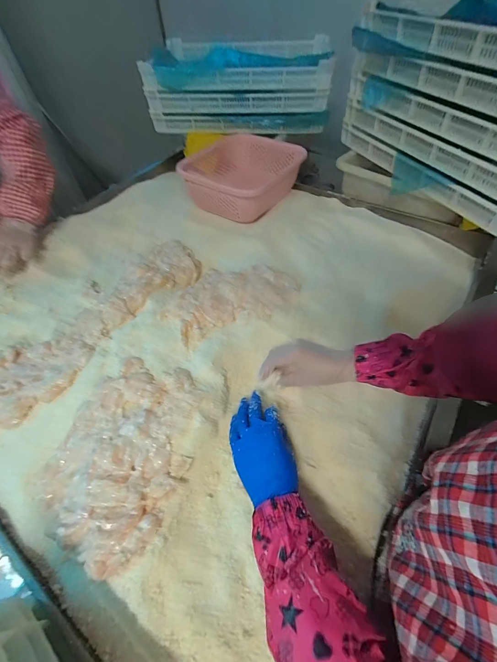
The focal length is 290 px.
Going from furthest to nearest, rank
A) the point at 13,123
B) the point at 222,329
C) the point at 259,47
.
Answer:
the point at 259,47 > the point at 13,123 > the point at 222,329

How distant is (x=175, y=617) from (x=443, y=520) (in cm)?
30.9

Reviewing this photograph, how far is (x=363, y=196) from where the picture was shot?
84.6 cm

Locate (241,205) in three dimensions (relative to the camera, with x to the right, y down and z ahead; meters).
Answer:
(-0.017, -0.306, 0.696)

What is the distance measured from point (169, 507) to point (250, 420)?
148mm

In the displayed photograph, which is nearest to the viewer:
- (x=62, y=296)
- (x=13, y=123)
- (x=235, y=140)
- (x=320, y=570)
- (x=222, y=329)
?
(x=320, y=570)

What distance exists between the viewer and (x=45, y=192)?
72.0 cm

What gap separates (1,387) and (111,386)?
0.191 metres

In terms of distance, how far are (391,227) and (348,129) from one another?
0.357 m

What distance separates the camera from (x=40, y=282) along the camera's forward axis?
0.619m

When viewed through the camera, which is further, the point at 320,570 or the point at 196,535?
the point at 196,535

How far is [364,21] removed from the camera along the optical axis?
0.653 meters

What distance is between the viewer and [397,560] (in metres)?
0.255

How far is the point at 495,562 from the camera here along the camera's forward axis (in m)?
0.160

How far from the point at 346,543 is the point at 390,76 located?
94.4 cm

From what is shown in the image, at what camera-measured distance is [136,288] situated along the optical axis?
54.8cm

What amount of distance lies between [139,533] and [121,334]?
0.978 ft

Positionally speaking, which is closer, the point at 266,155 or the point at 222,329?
the point at 222,329

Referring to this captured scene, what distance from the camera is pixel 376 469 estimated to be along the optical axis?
0.390 metres

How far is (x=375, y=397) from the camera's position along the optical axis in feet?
1.529

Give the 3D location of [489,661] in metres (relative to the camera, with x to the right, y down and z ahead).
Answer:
(0.129, 0.176, 0.153)

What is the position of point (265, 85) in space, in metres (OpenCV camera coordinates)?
(0.051, -0.755, 0.878)

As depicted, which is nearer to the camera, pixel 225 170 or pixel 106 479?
pixel 106 479
